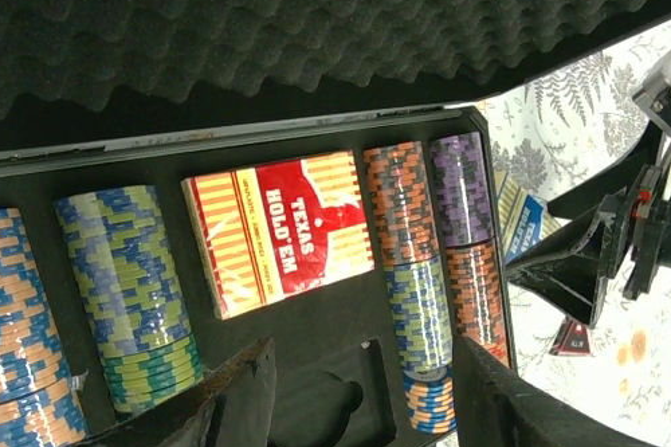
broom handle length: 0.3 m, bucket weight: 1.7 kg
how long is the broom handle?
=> 0.3 m
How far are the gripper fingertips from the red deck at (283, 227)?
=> approx. 5.0 in
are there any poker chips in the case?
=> yes, several stacks
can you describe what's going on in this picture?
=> an open black case holds wrapped stacks of colorful poker chips and a red and yellow texas hold'em card deck, with black gripper parts around the edges and a patterned cloth underneath.
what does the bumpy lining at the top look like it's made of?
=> it looks like dark egg-crate foam.
